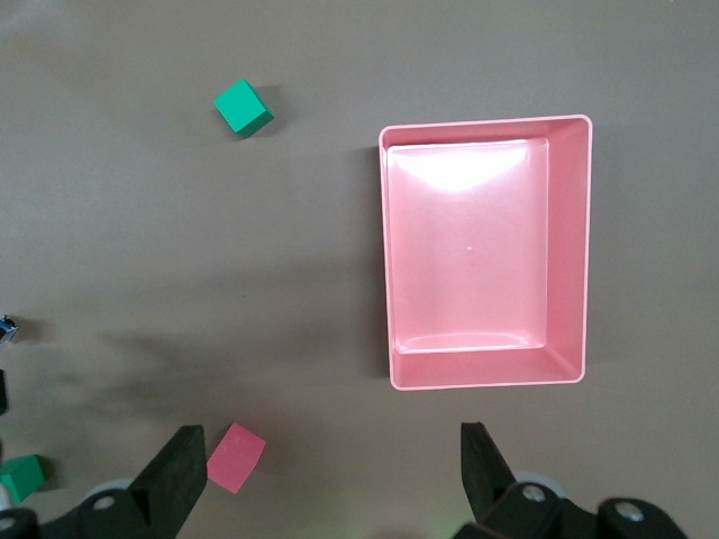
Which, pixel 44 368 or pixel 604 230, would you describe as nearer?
pixel 604 230

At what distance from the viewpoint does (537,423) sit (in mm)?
653

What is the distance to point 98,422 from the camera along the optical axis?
2.237ft

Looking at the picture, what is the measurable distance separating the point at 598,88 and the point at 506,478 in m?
0.60

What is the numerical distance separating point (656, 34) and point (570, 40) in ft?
0.35

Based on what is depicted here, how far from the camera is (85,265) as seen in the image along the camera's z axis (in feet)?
2.09

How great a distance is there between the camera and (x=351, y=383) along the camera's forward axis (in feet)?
2.14

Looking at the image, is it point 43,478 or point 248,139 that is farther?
point 43,478

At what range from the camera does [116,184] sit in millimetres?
614

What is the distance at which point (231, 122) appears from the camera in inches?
21.41

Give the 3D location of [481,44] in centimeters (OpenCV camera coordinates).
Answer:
(15.5, -29.6, 56.2)

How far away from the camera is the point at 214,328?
0.65 metres

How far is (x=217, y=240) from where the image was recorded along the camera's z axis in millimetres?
622

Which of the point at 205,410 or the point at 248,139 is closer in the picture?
the point at 248,139

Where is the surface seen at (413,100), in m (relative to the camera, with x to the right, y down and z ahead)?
(0.069, -0.228, 0.578)

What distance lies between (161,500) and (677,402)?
29.51 inches

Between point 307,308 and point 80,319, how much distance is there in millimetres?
347
